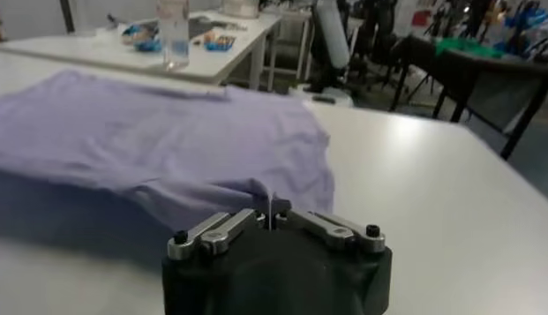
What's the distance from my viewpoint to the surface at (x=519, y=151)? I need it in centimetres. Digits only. 259.8
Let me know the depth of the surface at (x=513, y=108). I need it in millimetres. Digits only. 2101
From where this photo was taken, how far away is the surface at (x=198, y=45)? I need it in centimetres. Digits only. 107.9
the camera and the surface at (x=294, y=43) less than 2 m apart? no
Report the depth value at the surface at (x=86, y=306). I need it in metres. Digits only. 0.221
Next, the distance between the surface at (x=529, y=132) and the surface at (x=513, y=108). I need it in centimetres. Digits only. 138.3
